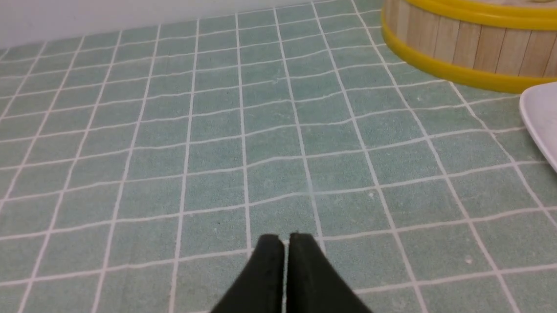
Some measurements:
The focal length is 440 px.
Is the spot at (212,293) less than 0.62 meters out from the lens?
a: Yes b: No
a
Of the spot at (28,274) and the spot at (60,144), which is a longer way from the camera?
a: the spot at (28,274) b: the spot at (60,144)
b
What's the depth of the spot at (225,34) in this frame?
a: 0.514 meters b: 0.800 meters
a
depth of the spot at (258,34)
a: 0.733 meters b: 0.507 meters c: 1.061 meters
b
